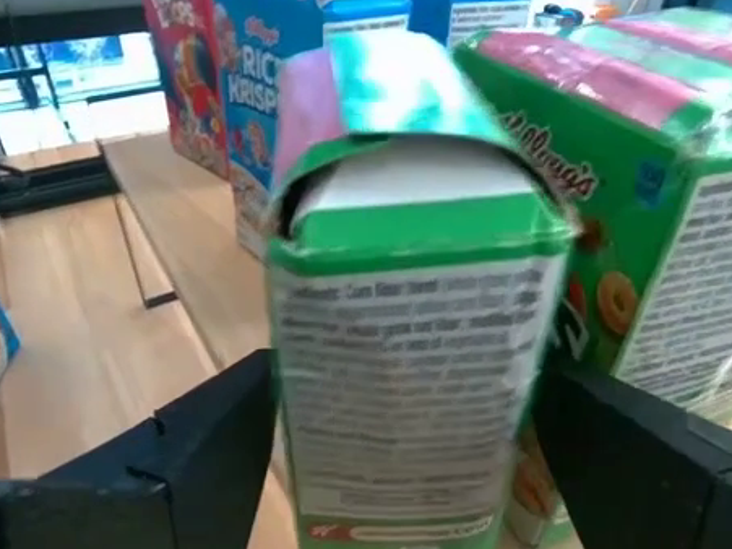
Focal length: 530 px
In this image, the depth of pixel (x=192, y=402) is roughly 0.079 m.
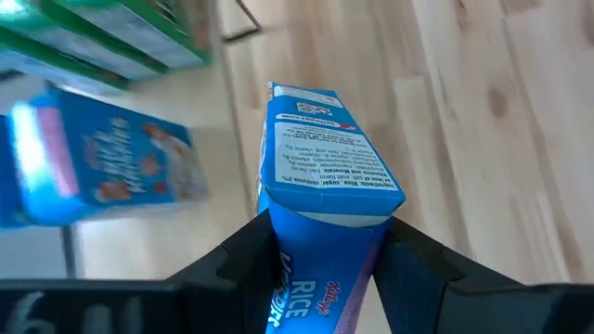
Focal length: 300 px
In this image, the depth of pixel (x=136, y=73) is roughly 0.287 m.
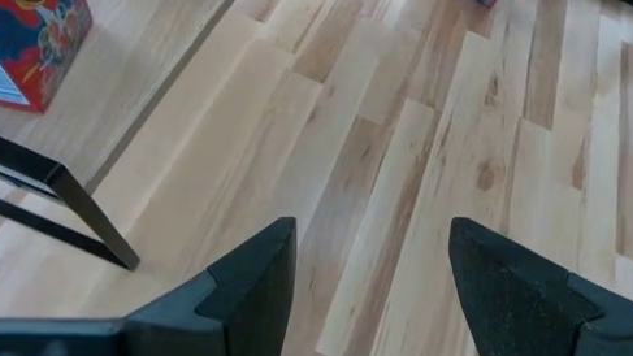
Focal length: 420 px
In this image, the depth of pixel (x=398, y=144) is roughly 0.439 m.
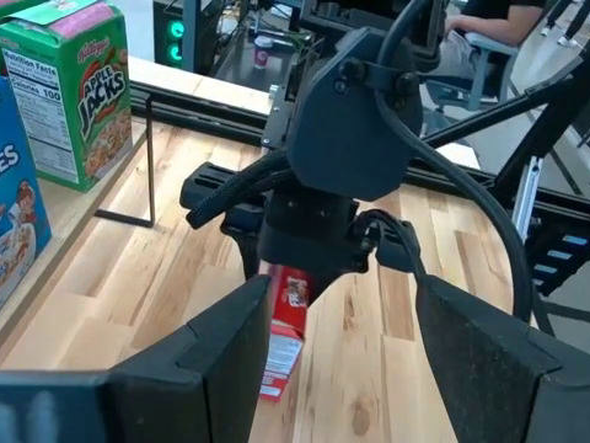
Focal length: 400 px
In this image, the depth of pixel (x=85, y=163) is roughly 0.310 m.
